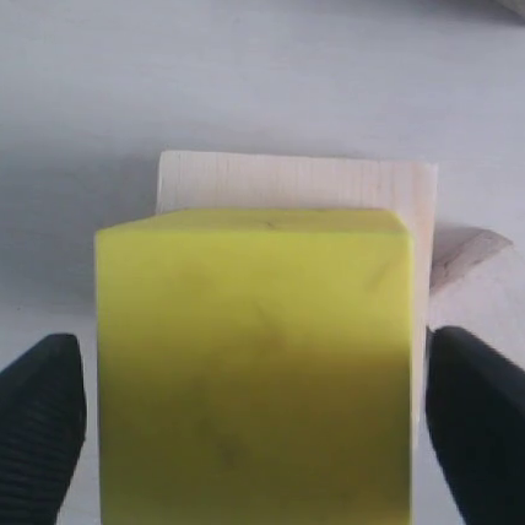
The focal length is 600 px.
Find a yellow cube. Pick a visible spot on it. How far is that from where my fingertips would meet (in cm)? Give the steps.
Where the fingertips would meet: at (256, 377), depth ~ 12.0 cm
Yellow cube: at (254, 328), depth ~ 11.2 cm
Forward = object depth - fingertip depth = 11.2 - 12.0 = -0.8 cm
Right of the fingertips ~ 0.0 cm
Down from the fingertips ~ -1.1 cm
Total distance = sqrt(forward**2 + right**2 + down**2) = sqrt((-0.8)**2 + 0.0**2 + (-1.1)**2) = 1.4 cm
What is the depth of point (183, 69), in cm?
25.2
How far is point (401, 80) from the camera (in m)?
0.238
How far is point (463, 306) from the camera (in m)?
0.202
